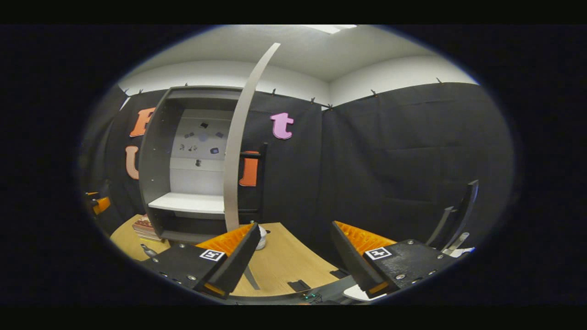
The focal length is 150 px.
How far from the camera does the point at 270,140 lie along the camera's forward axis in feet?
3.786

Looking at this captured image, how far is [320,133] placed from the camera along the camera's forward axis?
4.481ft

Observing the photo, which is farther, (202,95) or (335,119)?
(335,119)

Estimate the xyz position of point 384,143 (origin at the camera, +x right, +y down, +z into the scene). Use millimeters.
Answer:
(638, -199, 872)

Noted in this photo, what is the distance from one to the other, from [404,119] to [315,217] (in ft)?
4.058

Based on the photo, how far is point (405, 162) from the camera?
28.87 inches

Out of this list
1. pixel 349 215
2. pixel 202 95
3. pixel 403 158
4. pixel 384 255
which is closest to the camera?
pixel 384 255

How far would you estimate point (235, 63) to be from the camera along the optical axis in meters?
1.038

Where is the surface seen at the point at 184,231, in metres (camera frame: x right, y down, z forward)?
(-0.621, 0.404, 0.570)

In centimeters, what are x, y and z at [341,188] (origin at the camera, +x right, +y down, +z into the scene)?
(39.5, 18.9, 115.5)

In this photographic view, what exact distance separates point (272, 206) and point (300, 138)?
2.359ft

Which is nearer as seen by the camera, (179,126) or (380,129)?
(179,126)

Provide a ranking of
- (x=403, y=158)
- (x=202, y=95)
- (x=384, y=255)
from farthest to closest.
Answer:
(x=403, y=158), (x=202, y=95), (x=384, y=255)

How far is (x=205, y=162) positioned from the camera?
2.487 ft

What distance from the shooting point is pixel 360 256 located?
2.79 inches

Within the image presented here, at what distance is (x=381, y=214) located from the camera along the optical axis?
833mm

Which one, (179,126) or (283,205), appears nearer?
(179,126)

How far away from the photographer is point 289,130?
1229mm

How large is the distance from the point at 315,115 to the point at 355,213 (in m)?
1.077

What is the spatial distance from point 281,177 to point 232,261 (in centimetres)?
112.8

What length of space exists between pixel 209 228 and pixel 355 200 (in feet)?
3.446

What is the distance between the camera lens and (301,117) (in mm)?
1284

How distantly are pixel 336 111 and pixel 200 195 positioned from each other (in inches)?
55.45
